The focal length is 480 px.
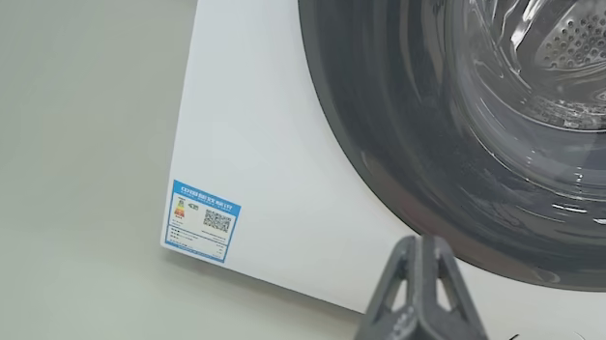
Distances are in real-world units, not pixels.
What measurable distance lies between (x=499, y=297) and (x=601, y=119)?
0.744ft

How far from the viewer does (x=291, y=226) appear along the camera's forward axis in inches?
19.06

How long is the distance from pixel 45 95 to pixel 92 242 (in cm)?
23.6

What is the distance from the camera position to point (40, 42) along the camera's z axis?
75.4 centimetres

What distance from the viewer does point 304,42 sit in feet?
1.095

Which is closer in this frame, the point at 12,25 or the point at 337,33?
the point at 337,33

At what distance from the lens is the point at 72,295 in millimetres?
524

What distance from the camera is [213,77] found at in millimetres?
390

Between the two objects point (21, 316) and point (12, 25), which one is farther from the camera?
point (12, 25)

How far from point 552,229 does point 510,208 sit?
0.144 feet

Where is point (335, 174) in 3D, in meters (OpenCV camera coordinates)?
(0.030, 0.005, 0.422)

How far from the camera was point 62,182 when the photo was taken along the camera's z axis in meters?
0.609

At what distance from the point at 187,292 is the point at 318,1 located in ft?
1.218

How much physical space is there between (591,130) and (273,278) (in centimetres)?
37.1

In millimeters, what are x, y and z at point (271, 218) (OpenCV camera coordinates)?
(-29, 50, 486)

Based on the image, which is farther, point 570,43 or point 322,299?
point 322,299

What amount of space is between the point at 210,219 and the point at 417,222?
8.61 inches

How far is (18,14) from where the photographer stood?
77.9 cm

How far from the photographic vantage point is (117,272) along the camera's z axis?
55.0 centimetres

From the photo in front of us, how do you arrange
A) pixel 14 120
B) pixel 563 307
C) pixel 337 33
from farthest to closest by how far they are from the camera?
pixel 14 120 > pixel 563 307 > pixel 337 33

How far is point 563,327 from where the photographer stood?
49.9 cm

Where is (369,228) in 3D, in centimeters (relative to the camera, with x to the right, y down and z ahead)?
(6.5, 5.8, 45.7)

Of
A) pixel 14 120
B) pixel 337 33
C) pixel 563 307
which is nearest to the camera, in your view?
pixel 337 33
